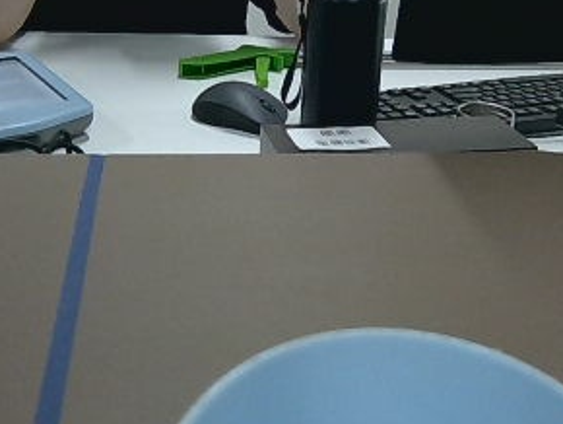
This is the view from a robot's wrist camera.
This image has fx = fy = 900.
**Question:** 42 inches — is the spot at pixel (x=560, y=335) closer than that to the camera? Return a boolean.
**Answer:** true

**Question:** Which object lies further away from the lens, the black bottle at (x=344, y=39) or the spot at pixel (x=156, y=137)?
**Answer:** spot at pixel (x=156, y=137)

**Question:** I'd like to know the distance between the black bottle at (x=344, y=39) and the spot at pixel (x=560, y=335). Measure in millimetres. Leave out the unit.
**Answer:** 394

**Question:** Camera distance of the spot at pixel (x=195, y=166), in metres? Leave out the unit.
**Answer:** 0.601

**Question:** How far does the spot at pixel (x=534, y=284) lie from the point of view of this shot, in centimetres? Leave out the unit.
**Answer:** 48.4

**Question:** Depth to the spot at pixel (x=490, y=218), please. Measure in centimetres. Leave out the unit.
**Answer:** 55.1

